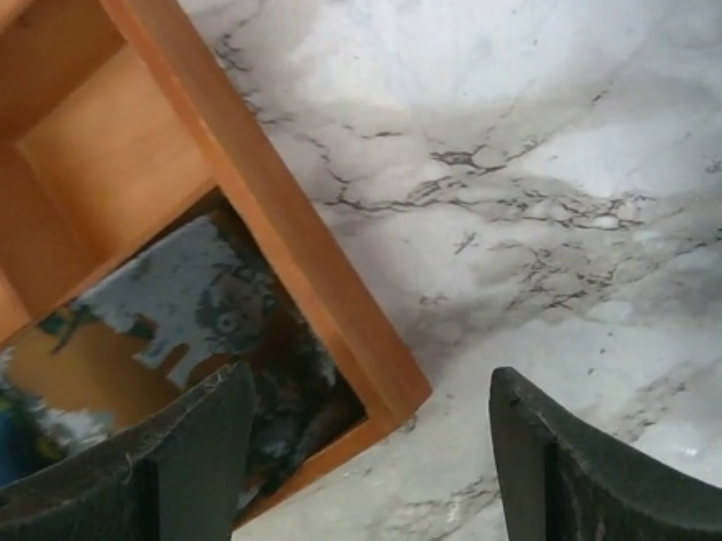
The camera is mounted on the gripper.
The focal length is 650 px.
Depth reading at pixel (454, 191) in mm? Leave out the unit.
219
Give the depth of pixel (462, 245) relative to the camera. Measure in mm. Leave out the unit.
219
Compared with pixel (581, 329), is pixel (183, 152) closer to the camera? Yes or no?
No
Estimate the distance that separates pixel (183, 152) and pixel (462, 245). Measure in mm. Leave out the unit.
110
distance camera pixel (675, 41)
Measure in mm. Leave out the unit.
198
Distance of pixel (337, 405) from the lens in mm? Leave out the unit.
194
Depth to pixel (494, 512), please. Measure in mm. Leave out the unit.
220
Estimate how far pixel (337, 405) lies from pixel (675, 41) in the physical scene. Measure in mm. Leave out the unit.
153
